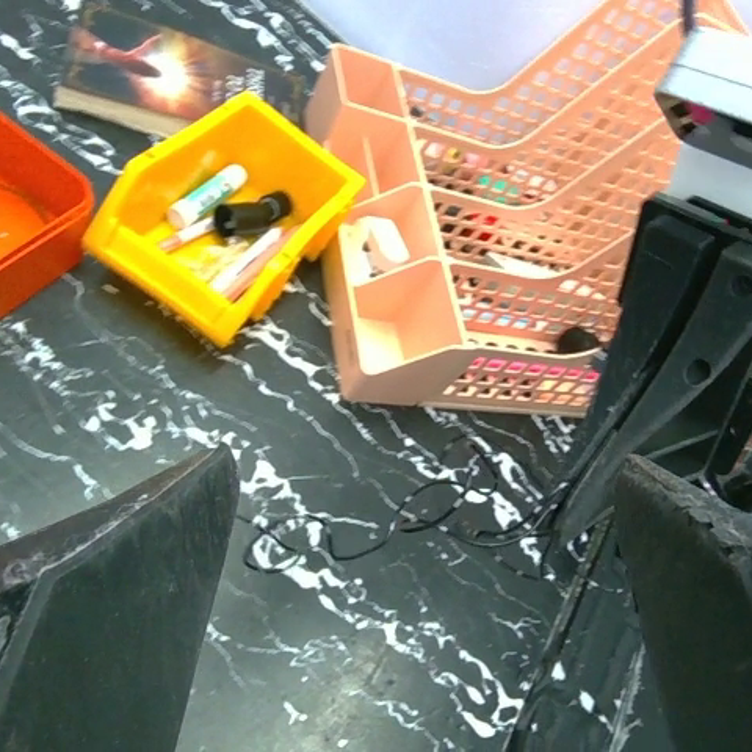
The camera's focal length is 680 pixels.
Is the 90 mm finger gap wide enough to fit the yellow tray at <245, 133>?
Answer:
no
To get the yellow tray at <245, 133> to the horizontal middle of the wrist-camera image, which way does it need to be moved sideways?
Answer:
right
